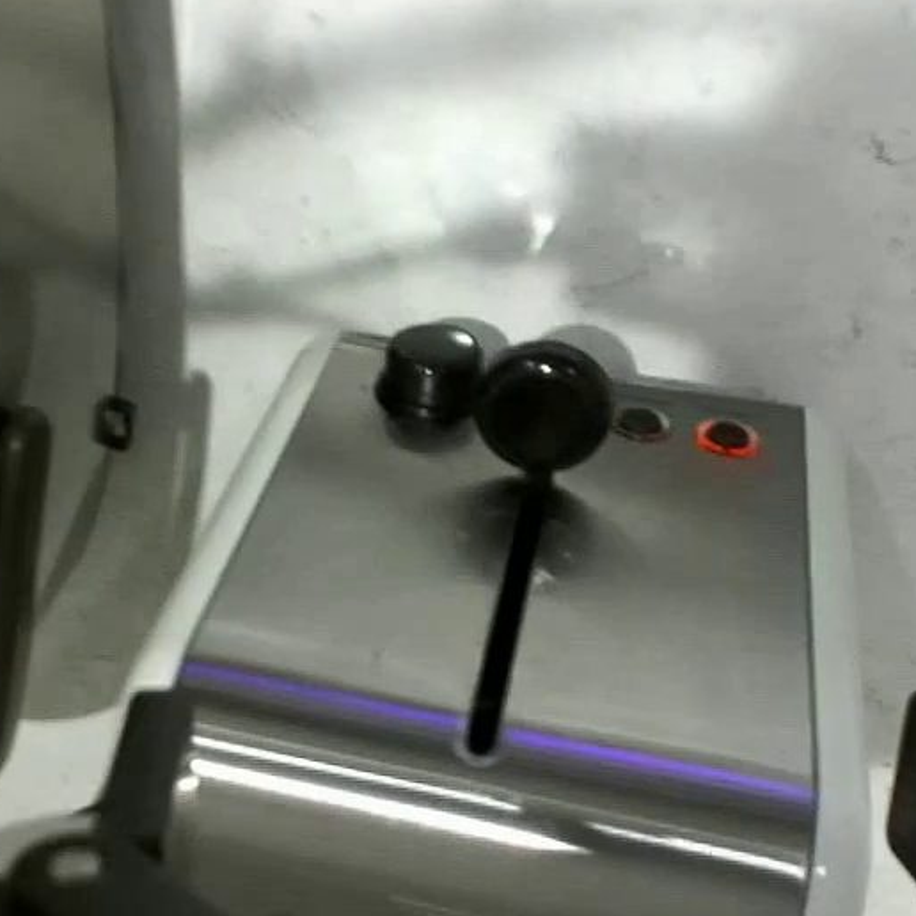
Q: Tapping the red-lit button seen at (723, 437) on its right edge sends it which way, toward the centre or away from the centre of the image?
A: toward the centre
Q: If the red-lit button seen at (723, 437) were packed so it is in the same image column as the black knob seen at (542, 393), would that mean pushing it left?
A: yes
